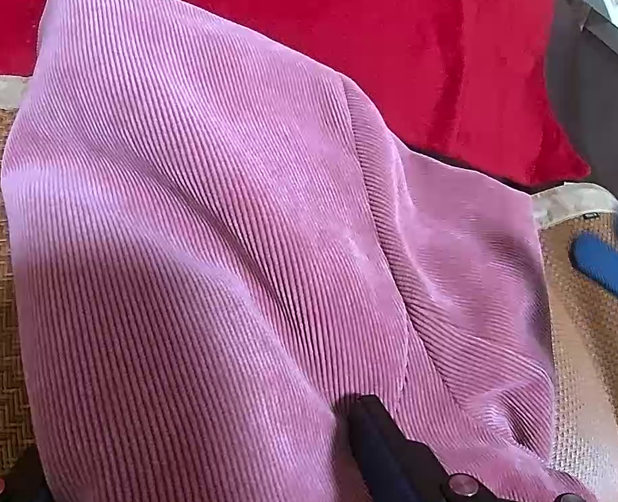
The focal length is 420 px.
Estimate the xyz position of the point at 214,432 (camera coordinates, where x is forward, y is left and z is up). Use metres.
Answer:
(0.073, 0.017, -0.035)

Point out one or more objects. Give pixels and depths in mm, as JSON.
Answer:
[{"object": "pink corduroy garment", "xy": [222, 249], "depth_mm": 104}]

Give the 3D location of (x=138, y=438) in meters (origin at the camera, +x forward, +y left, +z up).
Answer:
(0.068, 0.031, -0.036)

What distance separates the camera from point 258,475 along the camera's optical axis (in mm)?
72

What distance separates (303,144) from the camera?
144 millimetres

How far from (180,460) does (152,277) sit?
0.126 feet

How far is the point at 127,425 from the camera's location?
0.069 metres

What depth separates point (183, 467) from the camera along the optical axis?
0.068 meters

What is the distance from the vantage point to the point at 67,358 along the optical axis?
71mm

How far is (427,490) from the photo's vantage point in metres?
0.074

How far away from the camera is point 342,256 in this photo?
0.127m

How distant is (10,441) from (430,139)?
1.495 feet

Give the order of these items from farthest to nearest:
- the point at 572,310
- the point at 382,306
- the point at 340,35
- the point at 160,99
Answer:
the point at 572,310, the point at 340,35, the point at 382,306, the point at 160,99

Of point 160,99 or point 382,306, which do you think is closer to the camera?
point 160,99

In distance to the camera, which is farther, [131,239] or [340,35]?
[340,35]

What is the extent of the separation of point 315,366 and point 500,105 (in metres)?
0.518

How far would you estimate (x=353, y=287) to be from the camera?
0.410ft

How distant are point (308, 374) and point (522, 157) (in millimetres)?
584
